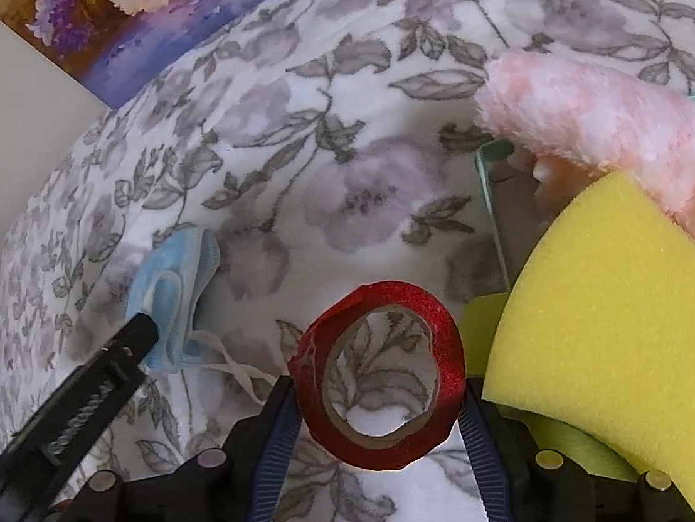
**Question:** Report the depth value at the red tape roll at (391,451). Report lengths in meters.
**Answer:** 0.109 meters.

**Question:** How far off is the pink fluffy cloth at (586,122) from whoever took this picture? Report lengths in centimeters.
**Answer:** 9.2 centimeters.

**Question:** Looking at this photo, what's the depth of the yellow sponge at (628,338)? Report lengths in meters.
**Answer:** 0.081 meters.

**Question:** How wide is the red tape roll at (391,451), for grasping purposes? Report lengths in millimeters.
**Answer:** 54 millimeters.

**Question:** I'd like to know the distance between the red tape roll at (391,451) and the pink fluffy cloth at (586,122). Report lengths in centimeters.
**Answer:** 11.4 centimeters.

